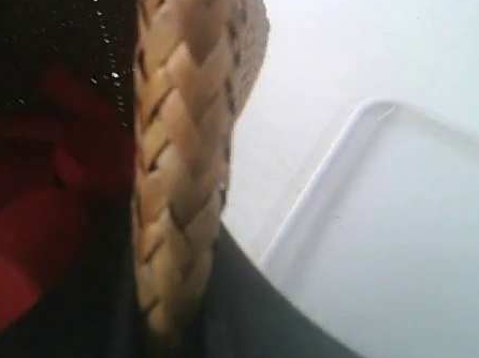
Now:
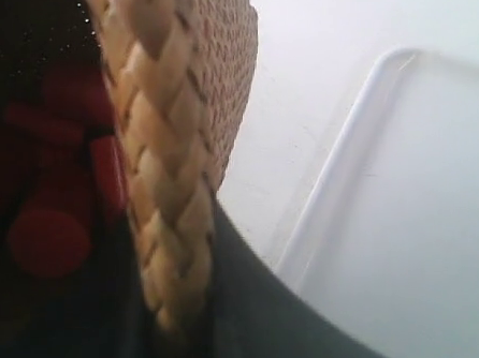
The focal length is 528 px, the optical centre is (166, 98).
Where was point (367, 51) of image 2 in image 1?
[349, 97]
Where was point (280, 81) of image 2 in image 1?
[263, 114]
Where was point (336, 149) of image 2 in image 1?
[309, 188]
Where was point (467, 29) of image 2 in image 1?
[444, 89]
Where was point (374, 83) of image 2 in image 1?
[352, 128]
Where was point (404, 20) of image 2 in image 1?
[387, 72]
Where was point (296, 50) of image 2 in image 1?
[282, 86]
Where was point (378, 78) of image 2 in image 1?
[356, 124]
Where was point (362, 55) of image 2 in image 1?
[344, 99]
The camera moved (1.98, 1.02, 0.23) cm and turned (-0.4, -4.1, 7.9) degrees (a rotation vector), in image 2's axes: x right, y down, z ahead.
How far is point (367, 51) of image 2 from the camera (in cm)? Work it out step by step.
In image 1: (349, 97)
Lens distortion: small
Without the rotation = (349, 97) rotated by (0.4, 4.1, -7.9) degrees = (390, 65)
Disparity in x = 390 - 367 = 23 px
Pixels from centre = 390 - 166 = 224 px
Depth = (focal length * move right - pixels from centre * move ahead) / disparity = (528 * 1.98 - 224 * 0.23) / 23 = (1045.44 - 51.52) / 23 = 993.92 / 23 = 43.2 cm
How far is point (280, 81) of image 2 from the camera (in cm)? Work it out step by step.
In image 1: (263, 114)
Lens distortion: small
Without the rotation = (263, 114) rotated by (0.4, 4.1, -7.9) degrees = (304, 94)
Disparity in x = 304 - 280 = 24 px
Pixels from centre = 304 - 166 = 138 px
Depth = (focal length * move right - pixels from centre * move ahead) / disparity = (528 * 1.98 - 138 * 0.23) / 24 = (1045.44 - 31.74) / 24 = 1013.7 / 24 = 42.2 cm
